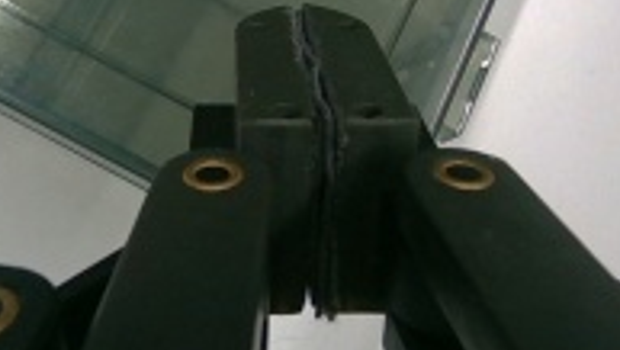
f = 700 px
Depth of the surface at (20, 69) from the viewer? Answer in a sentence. Its depth is about 14.9 centimeters.
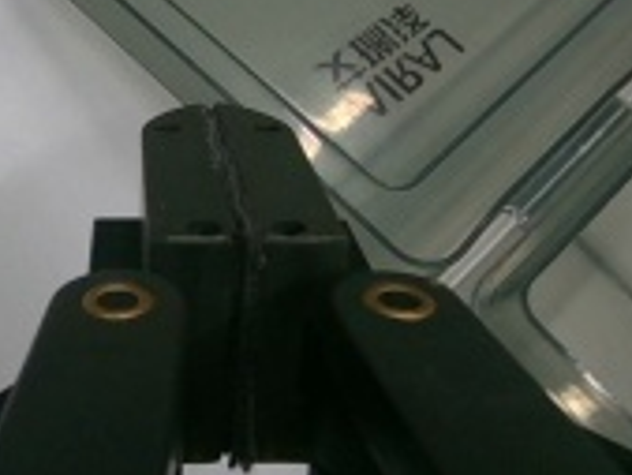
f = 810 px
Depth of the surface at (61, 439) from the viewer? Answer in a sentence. Its depth is about 5.9 centimeters.
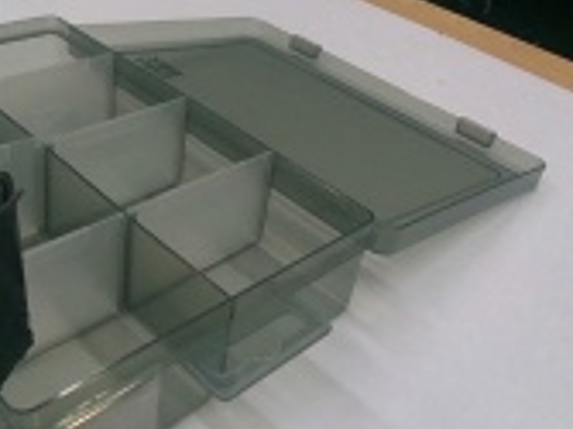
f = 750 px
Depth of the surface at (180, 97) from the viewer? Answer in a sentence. Its depth is about 29.3 centimeters.
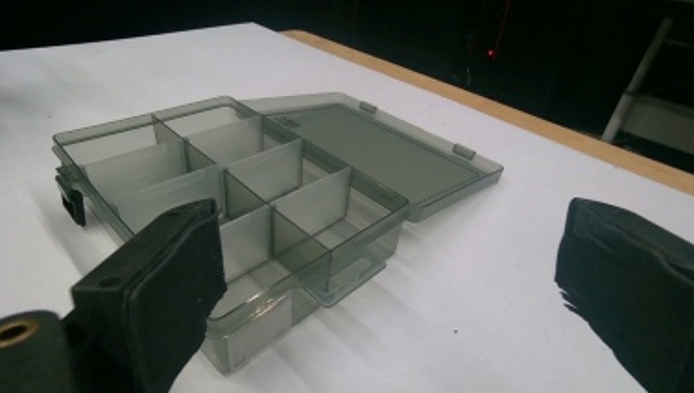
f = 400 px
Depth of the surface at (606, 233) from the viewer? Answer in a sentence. Its depth is about 7.7 centimeters.
